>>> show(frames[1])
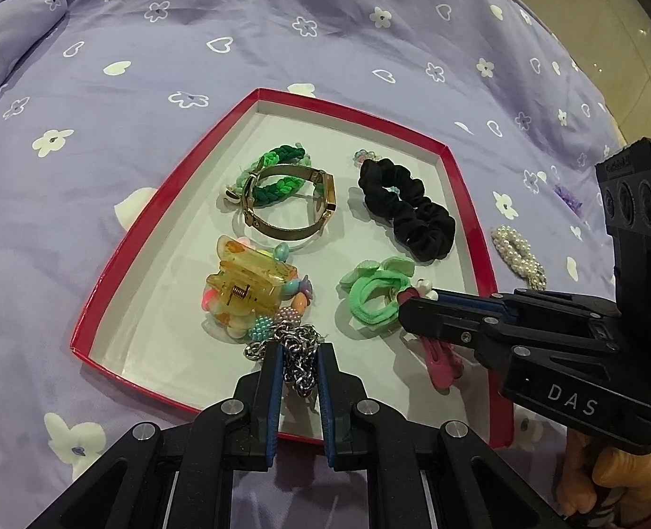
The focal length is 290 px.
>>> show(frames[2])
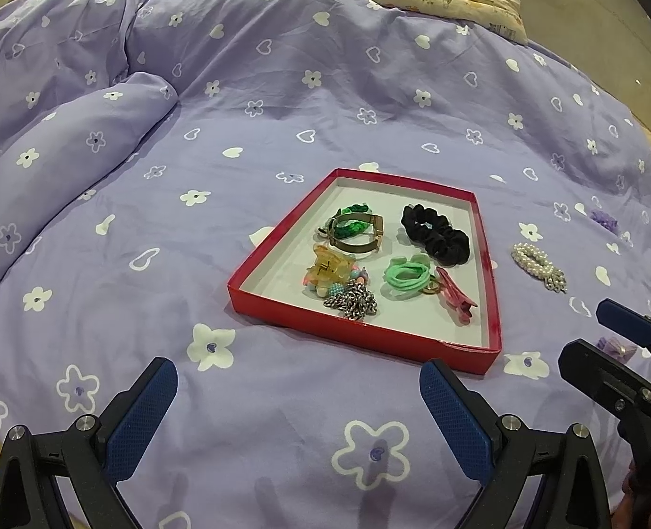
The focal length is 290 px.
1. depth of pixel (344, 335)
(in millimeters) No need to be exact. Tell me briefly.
Depth: 196 millimetres.
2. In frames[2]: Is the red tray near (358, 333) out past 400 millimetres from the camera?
No.
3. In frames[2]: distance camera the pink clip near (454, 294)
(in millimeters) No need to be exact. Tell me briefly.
234 millimetres.
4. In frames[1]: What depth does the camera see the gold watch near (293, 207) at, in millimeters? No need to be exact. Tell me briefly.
Looks like 197 millimetres.
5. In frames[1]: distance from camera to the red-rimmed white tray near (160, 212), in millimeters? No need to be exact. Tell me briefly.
147 millimetres or so.
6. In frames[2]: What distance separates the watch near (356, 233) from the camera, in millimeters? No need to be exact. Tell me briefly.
Maybe 331 millimetres.
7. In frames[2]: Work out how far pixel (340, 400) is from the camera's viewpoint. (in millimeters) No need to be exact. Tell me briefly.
Approximately 162 millimetres.
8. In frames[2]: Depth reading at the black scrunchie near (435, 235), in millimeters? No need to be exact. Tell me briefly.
298 millimetres.
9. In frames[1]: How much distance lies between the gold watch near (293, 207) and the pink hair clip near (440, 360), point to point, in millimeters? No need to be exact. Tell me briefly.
About 135 millimetres, straight-line.
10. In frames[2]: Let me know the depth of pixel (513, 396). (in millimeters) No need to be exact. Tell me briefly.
Roughly 152 millimetres from the viewpoint.
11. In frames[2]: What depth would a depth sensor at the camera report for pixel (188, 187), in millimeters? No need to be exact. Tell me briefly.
It's about 393 millimetres away.
